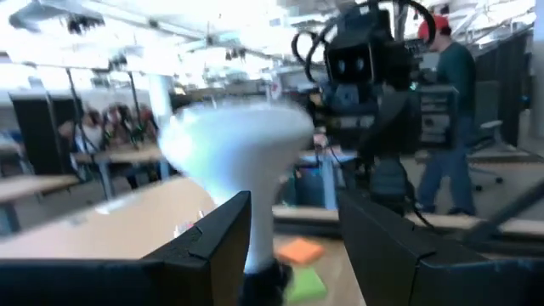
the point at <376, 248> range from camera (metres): 0.076
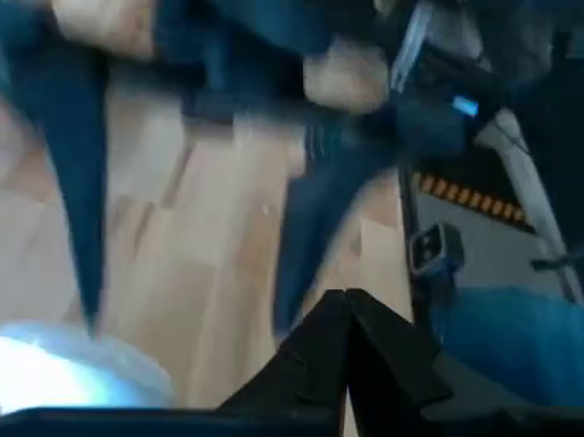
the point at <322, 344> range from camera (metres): 0.075
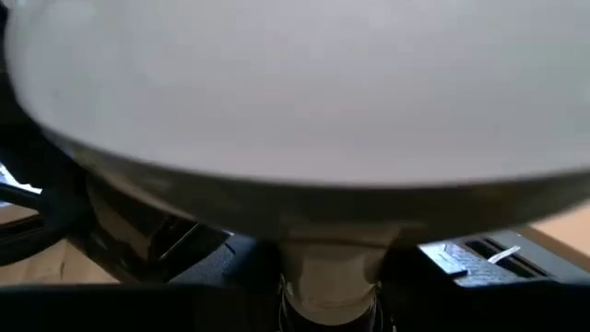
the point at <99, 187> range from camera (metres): 0.141
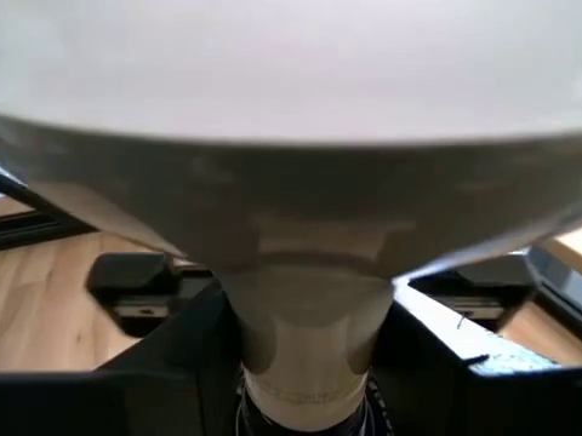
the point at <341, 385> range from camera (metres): 0.087
